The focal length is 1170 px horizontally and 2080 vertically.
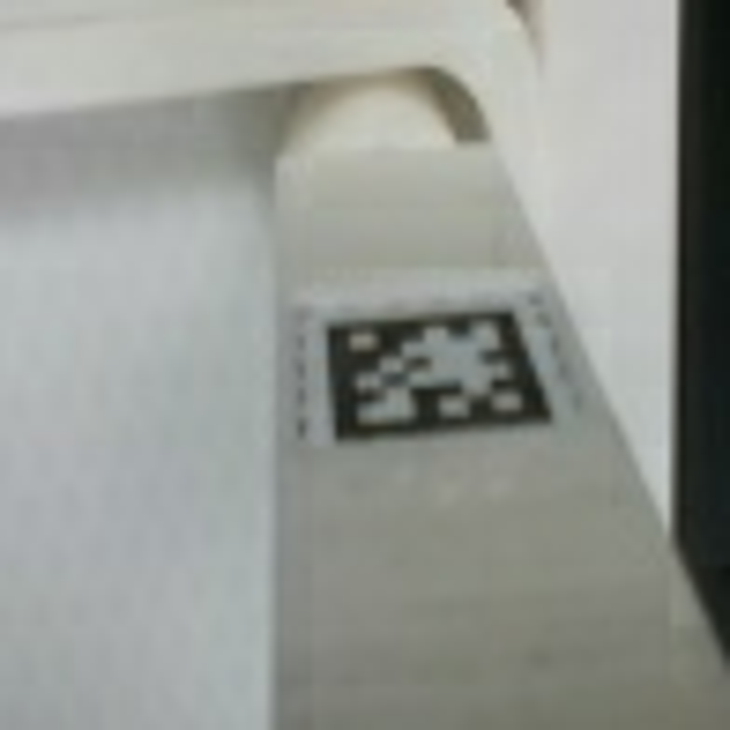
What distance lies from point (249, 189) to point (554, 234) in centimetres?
5.4

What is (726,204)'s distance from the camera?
0.208 m

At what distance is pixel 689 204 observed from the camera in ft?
0.682

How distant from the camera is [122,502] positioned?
0.211 m

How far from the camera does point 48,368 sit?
0.205 m

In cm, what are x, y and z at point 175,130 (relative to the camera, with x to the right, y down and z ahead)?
(-3.1, -2.2, 19.9)

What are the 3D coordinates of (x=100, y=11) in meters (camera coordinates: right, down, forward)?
(-0.037, -0.028, 0.169)

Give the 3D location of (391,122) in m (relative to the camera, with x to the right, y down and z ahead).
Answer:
(0.004, -0.020, 0.176)

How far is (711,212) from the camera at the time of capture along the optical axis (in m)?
0.208

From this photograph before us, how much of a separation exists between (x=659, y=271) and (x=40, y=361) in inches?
4.09

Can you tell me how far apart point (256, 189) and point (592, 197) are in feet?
0.191

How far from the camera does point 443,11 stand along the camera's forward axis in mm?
172

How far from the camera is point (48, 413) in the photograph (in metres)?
0.207

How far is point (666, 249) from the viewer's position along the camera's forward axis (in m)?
0.179

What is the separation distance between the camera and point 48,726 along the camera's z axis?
0.218m
